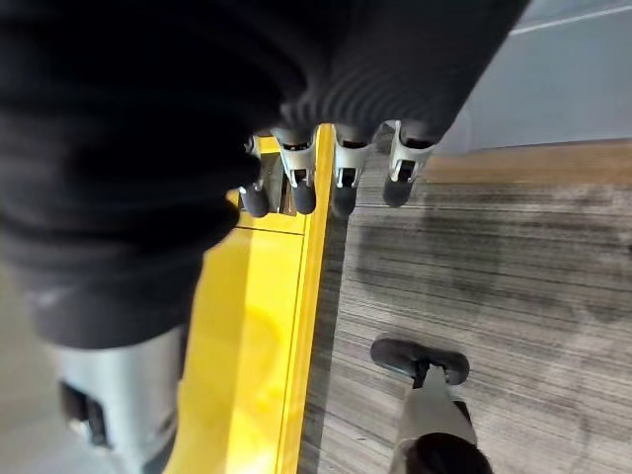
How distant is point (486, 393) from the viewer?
0.572 metres

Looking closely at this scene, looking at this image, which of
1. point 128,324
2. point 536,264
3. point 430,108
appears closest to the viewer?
point 128,324

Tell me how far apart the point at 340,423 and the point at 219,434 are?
11.02 inches

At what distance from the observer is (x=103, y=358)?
0.062 meters

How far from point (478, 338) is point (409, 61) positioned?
2.025 ft

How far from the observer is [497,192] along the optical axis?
54.5 cm

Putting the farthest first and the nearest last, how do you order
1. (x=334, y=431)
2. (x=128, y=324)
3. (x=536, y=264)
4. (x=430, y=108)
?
(x=334, y=431)
(x=536, y=264)
(x=430, y=108)
(x=128, y=324)

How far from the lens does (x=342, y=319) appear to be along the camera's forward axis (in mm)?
724

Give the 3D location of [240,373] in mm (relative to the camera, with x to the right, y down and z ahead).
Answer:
(-120, 238, 613)

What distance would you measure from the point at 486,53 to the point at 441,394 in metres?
0.428

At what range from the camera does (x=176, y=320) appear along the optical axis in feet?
0.233

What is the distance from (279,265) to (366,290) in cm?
23.6

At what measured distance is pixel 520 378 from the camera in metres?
0.542

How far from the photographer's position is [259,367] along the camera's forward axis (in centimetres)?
58.6

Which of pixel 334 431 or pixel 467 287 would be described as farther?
pixel 334 431

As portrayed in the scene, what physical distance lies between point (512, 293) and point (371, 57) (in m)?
0.598

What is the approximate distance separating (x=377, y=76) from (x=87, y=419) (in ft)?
0.344

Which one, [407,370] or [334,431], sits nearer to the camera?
[407,370]

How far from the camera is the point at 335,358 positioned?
742 mm

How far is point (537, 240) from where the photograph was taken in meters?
0.519

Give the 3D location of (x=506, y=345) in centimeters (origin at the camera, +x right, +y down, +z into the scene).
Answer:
(36.0, 16.3, 55.1)

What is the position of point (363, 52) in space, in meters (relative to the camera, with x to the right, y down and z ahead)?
(0.013, -0.043, 0.068)
